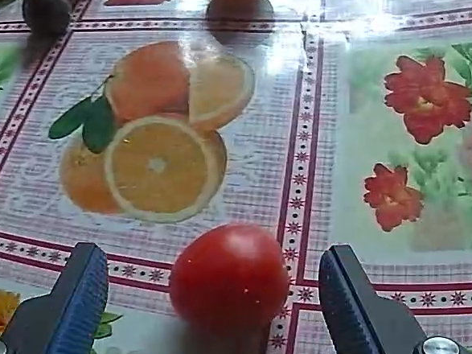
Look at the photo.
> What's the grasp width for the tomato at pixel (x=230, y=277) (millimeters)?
33 mm.
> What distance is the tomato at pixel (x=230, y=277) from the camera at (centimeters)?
12.5 cm.
